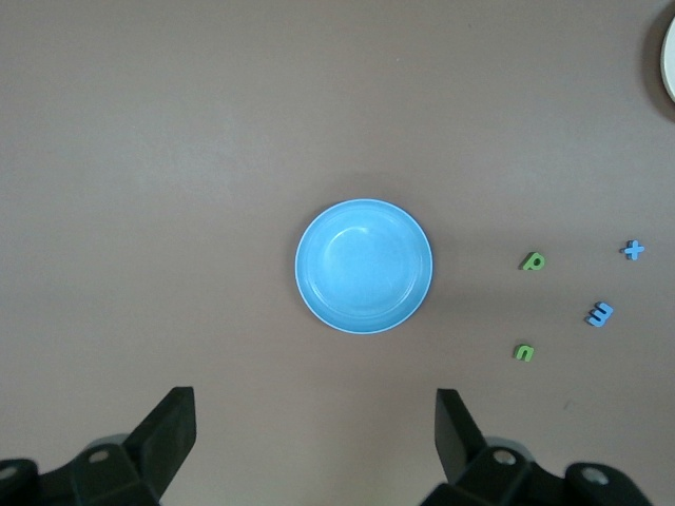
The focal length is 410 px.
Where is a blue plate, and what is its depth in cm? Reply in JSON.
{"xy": [364, 264], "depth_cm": 61.3}
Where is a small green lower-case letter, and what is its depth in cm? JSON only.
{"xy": [523, 352], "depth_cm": 64.1}
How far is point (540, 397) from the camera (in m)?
0.66
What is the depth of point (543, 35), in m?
0.58
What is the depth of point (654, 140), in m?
0.60
